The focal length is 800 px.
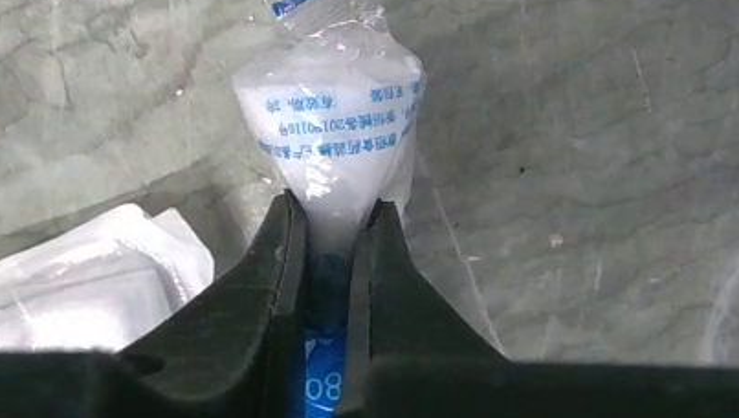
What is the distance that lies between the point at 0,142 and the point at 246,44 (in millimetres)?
62

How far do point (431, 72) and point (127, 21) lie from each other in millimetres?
63

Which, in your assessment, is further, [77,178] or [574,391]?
[77,178]

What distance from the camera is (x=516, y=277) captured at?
0.566 feet

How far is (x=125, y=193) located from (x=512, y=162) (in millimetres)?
84

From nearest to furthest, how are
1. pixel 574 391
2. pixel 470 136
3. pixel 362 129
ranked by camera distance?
pixel 574 391
pixel 362 129
pixel 470 136

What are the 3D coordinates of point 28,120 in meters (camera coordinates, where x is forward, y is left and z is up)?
(0.172, 0.074, 0.020)

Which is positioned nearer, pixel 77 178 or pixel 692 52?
pixel 692 52

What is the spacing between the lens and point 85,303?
6.77 inches

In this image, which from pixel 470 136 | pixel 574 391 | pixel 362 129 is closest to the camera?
pixel 574 391

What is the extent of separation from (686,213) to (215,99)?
0.099 meters

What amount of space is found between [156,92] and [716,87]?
112mm

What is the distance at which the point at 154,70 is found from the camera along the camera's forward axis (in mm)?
164

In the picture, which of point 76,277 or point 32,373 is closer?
point 32,373

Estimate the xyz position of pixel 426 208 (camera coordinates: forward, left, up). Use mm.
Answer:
(169, -12, 1)

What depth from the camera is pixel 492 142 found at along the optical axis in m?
0.161

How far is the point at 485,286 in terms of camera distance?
17.4 cm

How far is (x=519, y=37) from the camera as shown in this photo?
15.1 cm

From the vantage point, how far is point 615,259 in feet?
0.551

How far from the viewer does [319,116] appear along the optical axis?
13.2cm

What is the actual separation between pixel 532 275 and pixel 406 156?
0.156 feet

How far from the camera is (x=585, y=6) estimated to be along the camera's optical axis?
0.483 feet

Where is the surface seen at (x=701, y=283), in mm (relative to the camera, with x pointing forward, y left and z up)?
(168, -69, -15)
